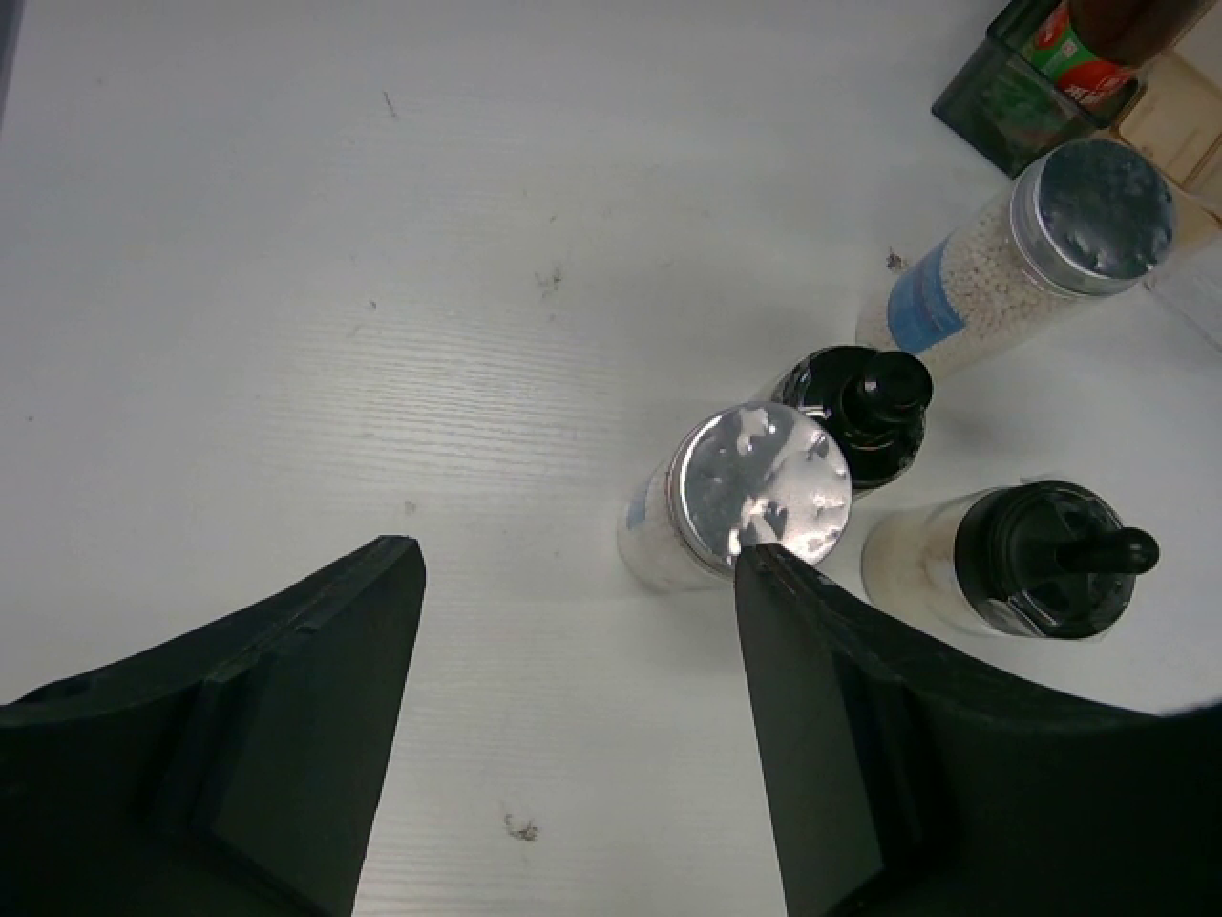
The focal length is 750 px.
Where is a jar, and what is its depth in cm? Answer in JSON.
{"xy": [1083, 224], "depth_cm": 26.4}
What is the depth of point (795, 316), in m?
0.41
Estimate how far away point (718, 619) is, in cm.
37.3
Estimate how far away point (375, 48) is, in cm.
41.0
